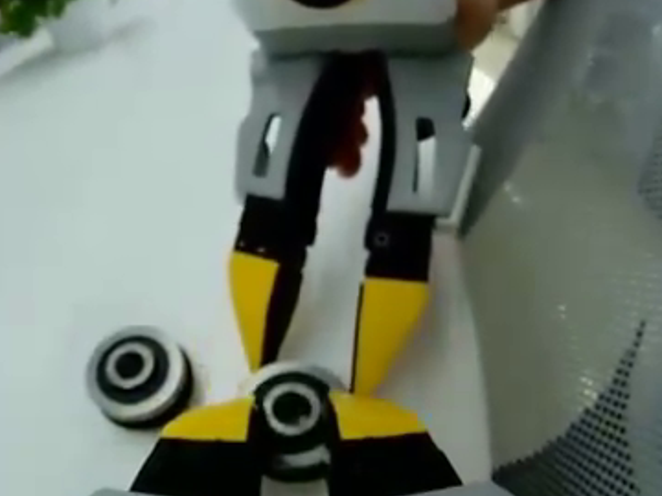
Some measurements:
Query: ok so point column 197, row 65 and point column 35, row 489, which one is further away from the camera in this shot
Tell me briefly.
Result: Point column 197, row 65, by depth.
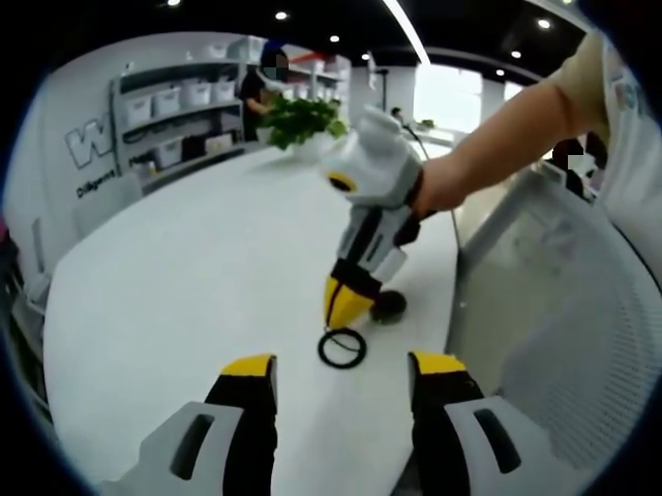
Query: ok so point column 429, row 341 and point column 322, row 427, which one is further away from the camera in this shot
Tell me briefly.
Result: Point column 429, row 341, by depth.
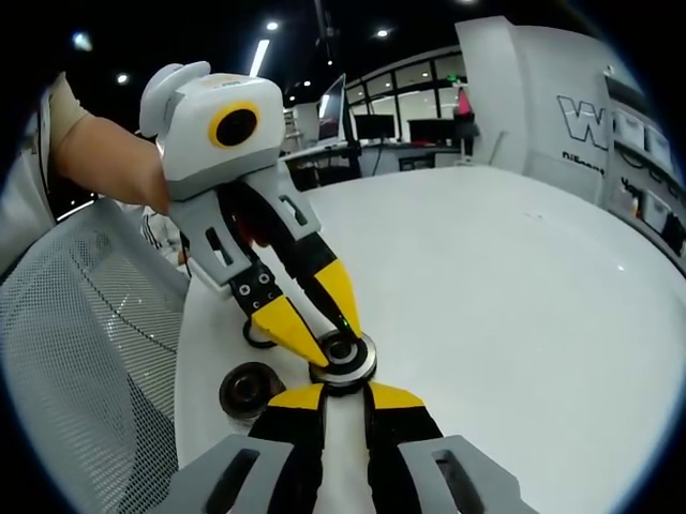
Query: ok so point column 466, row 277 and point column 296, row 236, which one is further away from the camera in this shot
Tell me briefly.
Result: Point column 466, row 277, by depth.
